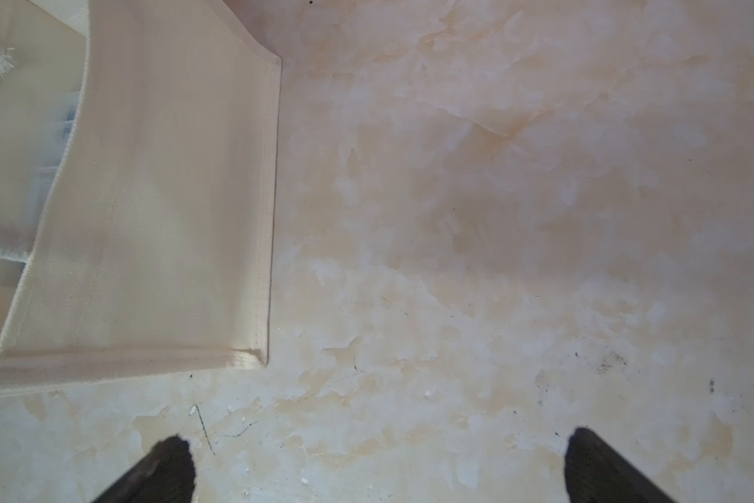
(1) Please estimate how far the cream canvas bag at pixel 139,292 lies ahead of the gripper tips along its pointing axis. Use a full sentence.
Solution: Ignoring sideways offset, the cream canvas bag at pixel 139,292 is ahead of the fingertips along the gripper's axis by 10.0 centimeters.
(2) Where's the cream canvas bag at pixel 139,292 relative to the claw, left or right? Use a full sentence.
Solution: To bring the tool in line with the cream canvas bag at pixel 139,292, nudge it left.
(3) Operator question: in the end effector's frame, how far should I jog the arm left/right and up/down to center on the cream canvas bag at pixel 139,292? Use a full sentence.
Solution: The in-plane displacement from the gripper axis to the cream canvas bag at pixel 139,292 amounts to 12.4 centimeters to the left and 2.1 centimeters down.
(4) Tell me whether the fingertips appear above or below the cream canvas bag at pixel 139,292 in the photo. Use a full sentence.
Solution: In the photo, the fingertips are below the cream canvas bag at pixel 139,292.
